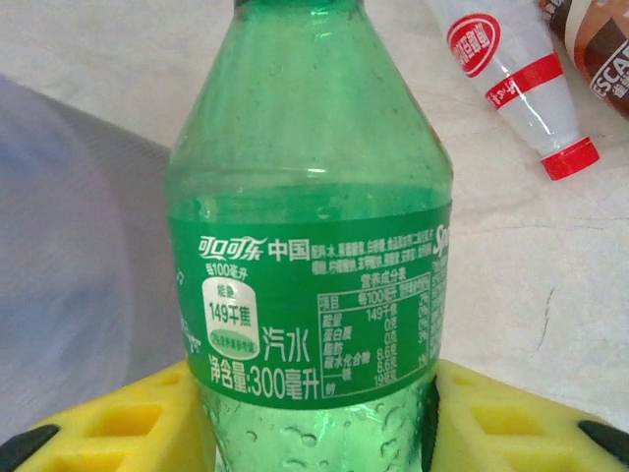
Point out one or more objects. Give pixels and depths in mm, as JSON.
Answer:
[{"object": "round-shouldered green plastic bottle", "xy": [310, 246], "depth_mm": 62}]

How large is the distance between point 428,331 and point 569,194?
25.3 cm

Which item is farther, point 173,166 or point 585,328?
point 585,328

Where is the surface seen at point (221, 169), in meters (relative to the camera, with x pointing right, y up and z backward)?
(-0.015, 0.012, -0.067)

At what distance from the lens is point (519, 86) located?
0.24m

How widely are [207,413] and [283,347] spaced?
2.8 centimetres

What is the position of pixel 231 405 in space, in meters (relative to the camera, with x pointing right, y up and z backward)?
(-0.015, -0.031, -0.072)

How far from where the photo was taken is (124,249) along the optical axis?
0.20 metres

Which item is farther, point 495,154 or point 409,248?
point 495,154

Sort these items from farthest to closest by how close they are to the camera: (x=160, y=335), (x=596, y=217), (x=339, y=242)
(x=596, y=217)
(x=160, y=335)
(x=339, y=242)

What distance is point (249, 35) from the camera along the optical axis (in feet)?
0.24

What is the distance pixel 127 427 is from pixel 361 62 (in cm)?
8.1

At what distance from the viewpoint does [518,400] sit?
70 millimetres

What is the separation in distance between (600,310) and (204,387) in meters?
0.29

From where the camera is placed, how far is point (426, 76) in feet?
0.99

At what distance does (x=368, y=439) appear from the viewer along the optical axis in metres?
0.07

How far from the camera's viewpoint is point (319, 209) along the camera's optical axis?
0.204 feet

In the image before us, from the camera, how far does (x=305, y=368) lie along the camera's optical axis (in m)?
0.07
